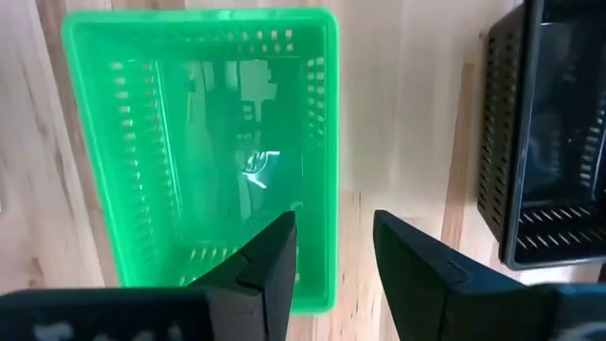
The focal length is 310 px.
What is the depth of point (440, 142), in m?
0.221
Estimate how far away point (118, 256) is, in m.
0.153
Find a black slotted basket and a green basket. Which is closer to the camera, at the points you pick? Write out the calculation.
Black slotted basket: at (542, 181), depth ≈ 22.8 cm
Green basket: at (206, 84), depth ≈ 19.9 cm
Compare the depths: 19.9 < 22.8
Closer: green basket
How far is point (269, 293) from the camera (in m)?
0.062
